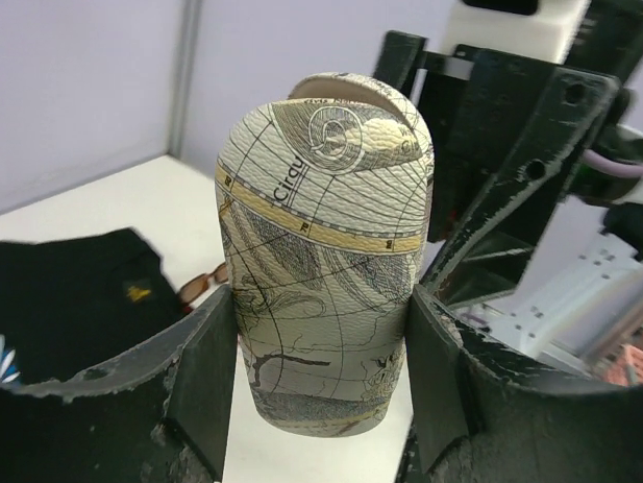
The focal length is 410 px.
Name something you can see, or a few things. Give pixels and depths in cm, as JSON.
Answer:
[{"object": "black cloth", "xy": [73, 292], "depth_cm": 54.2}]

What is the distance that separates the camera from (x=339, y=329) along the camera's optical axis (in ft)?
0.416

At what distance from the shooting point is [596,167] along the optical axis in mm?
248

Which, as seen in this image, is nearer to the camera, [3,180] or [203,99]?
[3,180]

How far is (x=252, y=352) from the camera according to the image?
140 millimetres

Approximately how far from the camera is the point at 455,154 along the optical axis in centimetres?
20.1

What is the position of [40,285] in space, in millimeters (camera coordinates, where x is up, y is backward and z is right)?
(-57, -532, -367)

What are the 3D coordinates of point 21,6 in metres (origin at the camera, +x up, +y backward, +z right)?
(0.318, -0.553, -0.407)

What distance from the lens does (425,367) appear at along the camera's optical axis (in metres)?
0.105

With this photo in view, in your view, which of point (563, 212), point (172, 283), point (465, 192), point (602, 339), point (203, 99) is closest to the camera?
point (465, 192)

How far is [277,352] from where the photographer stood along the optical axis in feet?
0.443

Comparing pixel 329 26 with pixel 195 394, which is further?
pixel 329 26

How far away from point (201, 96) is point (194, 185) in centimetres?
20.2

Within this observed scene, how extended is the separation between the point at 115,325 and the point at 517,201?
515 mm

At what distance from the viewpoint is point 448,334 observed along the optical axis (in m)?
0.094

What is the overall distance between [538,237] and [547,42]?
0.088m

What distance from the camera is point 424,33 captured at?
67.8 centimetres

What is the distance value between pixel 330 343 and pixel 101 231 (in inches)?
25.98
